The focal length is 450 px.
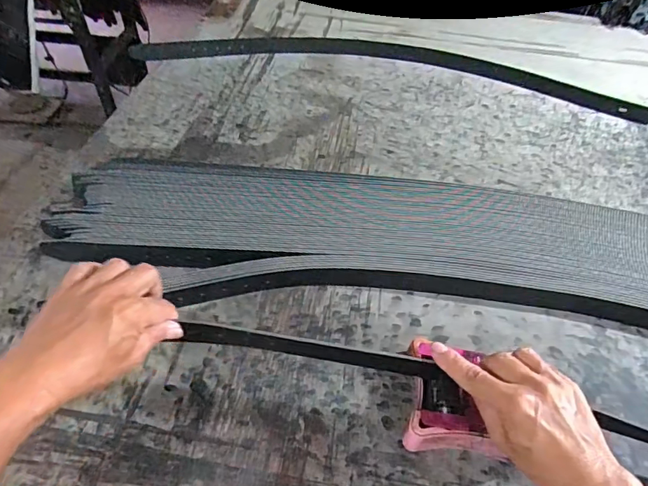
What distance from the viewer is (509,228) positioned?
59.3 cm

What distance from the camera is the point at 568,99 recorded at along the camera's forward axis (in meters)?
0.865

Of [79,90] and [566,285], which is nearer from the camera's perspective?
[566,285]

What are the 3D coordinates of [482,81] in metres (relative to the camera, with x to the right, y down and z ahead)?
(0.314, -0.320, 0.895)

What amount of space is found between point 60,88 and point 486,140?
2.157 meters

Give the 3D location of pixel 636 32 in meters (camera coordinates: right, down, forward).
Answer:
(0.704, -0.474, 1.016)

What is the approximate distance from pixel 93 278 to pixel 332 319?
257 millimetres

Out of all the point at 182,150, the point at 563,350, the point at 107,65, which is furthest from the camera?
the point at 107,65

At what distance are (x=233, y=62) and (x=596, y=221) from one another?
722mm

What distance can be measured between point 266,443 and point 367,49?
842 mm

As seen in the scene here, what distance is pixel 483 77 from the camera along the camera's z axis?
90.6 centimetres

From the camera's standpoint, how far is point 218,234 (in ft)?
1.847

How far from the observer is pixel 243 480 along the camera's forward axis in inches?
15.86

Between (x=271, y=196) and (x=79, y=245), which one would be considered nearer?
(x=79, y=245)

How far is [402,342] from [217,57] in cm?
72.4

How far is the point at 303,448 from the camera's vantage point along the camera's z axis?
42.4 cm

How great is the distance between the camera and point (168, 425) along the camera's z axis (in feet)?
1.422

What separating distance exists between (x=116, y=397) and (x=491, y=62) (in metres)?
0.934

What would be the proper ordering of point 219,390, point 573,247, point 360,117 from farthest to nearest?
1. point 360,117
2. point 573,247
3. point 219,390

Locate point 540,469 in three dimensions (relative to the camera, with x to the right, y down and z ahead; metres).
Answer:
(0.163, 0.171, 0.341)

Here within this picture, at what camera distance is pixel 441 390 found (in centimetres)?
43.4

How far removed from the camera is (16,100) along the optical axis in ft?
7.238

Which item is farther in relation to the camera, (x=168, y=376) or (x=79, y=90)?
(x=79, y=90)
